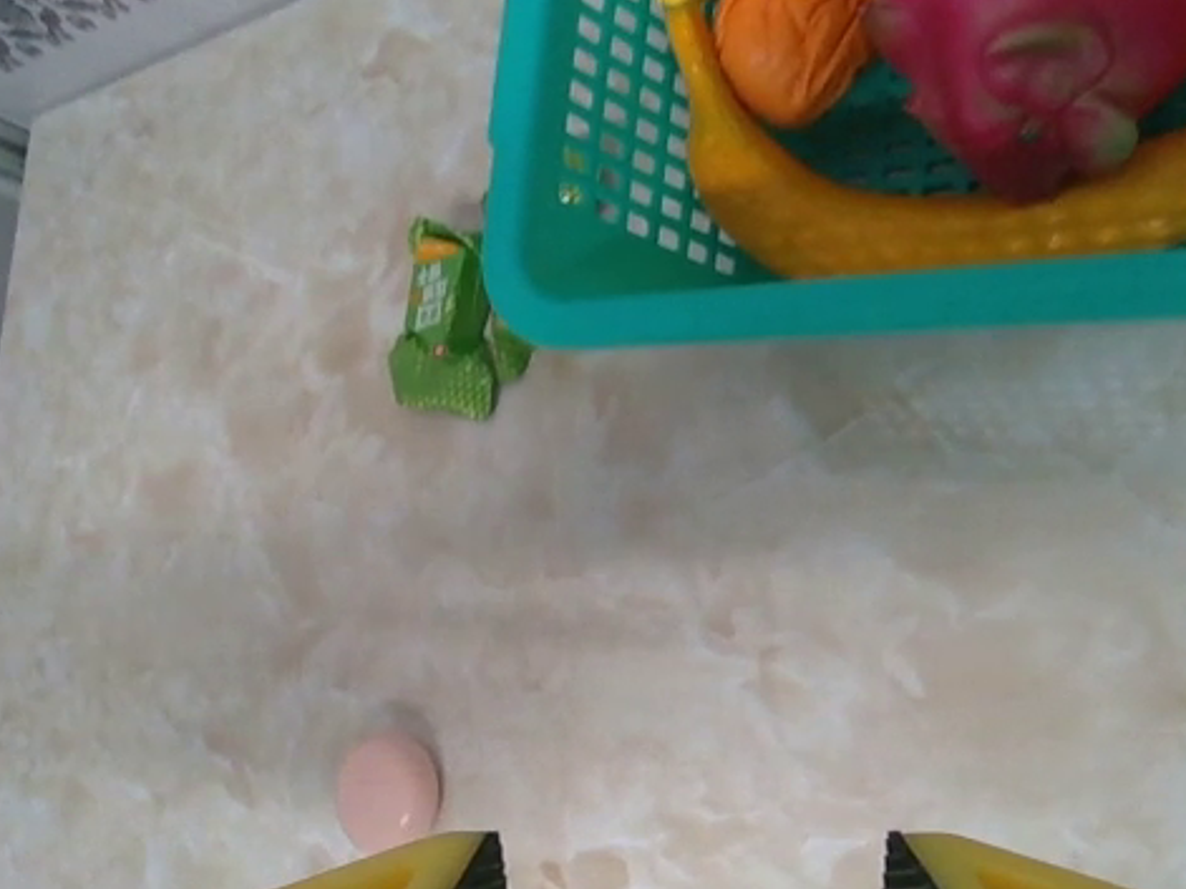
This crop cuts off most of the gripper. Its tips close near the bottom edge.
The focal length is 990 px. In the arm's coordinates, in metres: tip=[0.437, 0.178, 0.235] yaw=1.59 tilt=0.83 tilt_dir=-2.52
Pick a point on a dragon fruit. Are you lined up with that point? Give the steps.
Dragon fruit: at (1038, 16)
Going straight down, the gripper lands at: (1109, 764)
Offset right in the picture: about 0.016 m (measured in the arm's xy plane; from this camera angle, the point appears left of the landing spot)
Offset up in the picture: about 0.172 m
Picture right, in the arm's axes = (cos(yaw), sin(yaw)) = (cos(1.59), sin(1.59)) = (-0.019, 1.000)
Picture up, in the arm's axes = (-sin(yaw), cos(yaw)) = (-1.000, -0.019)
Move = offset right * picture right + offset up * picture up = 0.016 * (-0.019, 1.000) + 0.172 * (-1.000, -0.019) = (-0.172, 0.013) m
New position = tip + move = (0.437, 0.178) + (-0.172, 0.013) = (0.265, 0.191) m
Distance to move = sqrt((-0.172)^2 + 0.013^2) = 0.172 m
Lined up (within 0.02 m)? 0.172 >= 0.02, so no
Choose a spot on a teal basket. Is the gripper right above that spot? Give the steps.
Teal basket: at (608, 255)
Going straight down, the gripper lands at: (1109, 764)
Offset right in the picture: about -0.117 m
Offset up in the picture: about 0.152 m
Picture right, in the arm's axes = (cos(yaw), sin(yaw)) = (cos(1.59), sin(1.59)) = (-0.019, 1.000)
Picture up, in the arm's axes = (-sin(yaw), cos(yaw)) = (-1.000, -0.019)
Move = offset right * picture right + offset up * picture up = -0.117 * (-0.019, 1.000) + 0.152 * (-1.000, -0.019) = (-0.150, -0.120) m
New position = tip + move = (0.437, 0.178) + (-0.150, -0.120) = (0.287, 0.058) m
Distance to move = sqrt((-0.150)^2 + (-0.120)^2) = 0.192 m
Lined up (within 0.02 m)? 0.192 >= 0.02, so no
